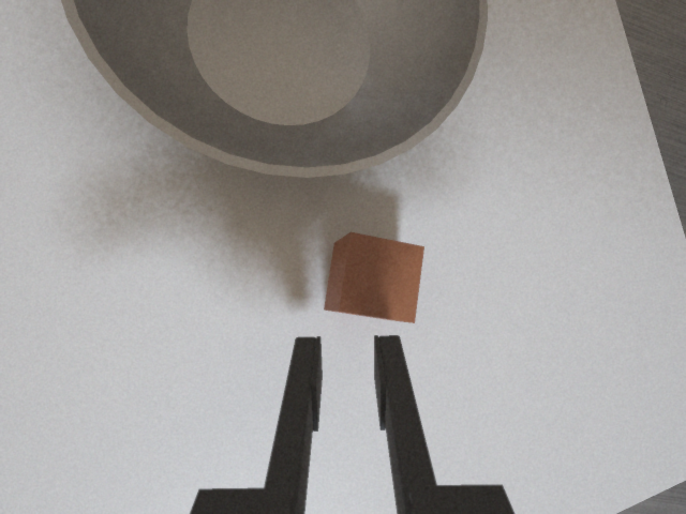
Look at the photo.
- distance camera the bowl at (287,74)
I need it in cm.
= 16.5
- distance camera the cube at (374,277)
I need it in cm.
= 14.1
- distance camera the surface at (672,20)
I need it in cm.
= 21.9
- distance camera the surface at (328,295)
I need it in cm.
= 15.9
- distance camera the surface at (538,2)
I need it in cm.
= 20.0
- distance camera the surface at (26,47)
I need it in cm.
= 14.9
